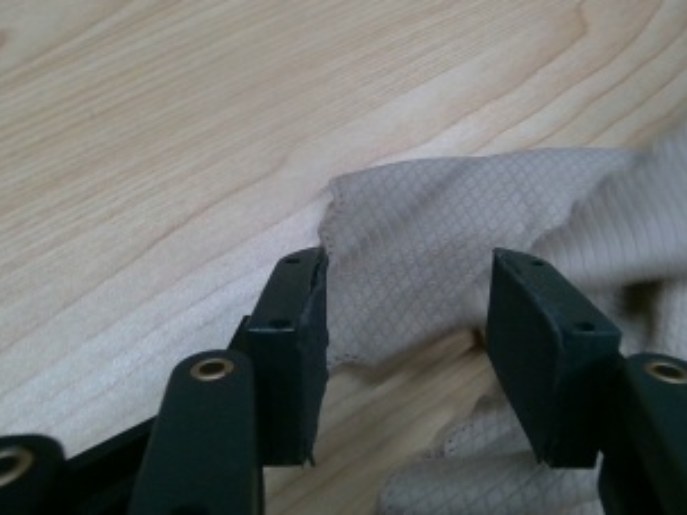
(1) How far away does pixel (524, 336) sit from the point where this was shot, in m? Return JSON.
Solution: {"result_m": 0.079}
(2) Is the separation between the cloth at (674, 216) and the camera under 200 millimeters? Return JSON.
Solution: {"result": true}
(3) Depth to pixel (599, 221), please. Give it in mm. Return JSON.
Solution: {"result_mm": 120}
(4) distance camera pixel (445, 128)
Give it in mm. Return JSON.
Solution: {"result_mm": 158}
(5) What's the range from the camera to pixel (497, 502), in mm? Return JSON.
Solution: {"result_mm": 87}
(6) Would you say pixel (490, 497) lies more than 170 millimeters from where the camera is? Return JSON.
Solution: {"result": false}
